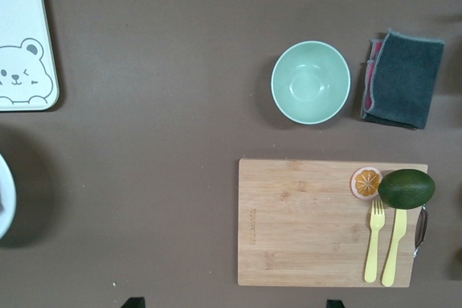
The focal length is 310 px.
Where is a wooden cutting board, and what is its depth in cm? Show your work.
Pixel: (305, 225)
Endpoints: (330, 286), (332, 161)
Apparent size = √((332 − 330)² + (286 − 161)²) = 125 px
Real size ≈ 23.6 cm
Depth = focal length × real size / apparent size = 310 × 23.6 / 125 = 58.5 cm
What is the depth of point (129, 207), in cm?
56.3
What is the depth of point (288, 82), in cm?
50.0
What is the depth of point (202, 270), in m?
0.592
